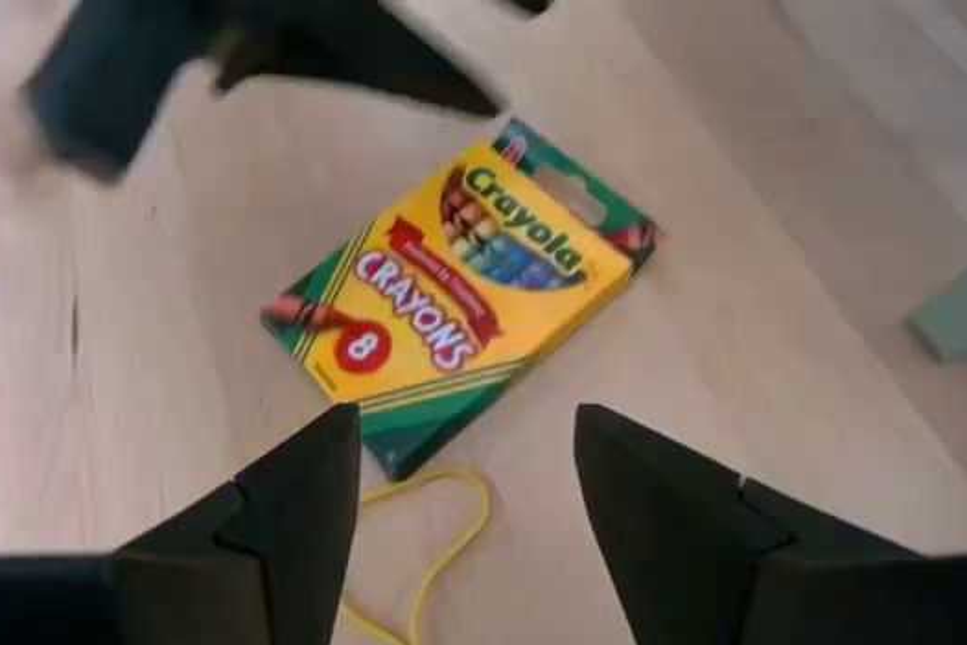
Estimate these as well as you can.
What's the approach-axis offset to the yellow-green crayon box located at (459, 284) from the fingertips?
roughly 8.7 cm

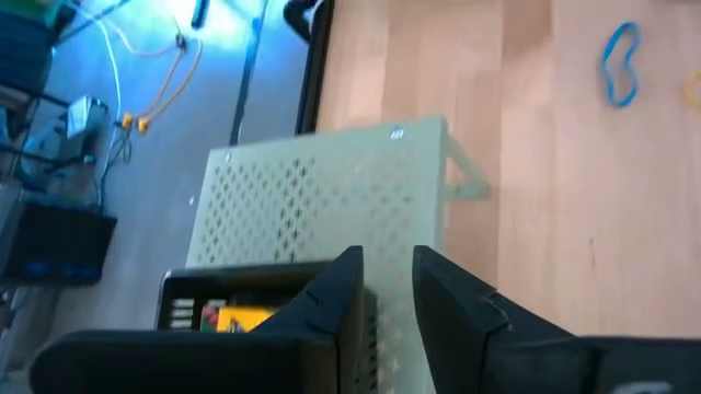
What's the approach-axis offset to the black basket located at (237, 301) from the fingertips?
roughly 10.8 cm

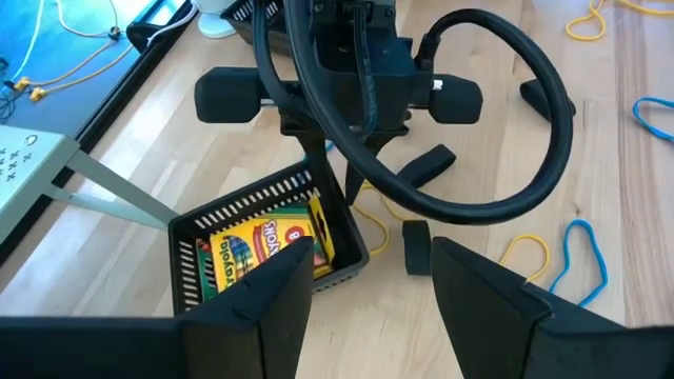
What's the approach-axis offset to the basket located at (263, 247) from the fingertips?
roughly 17.3 cm

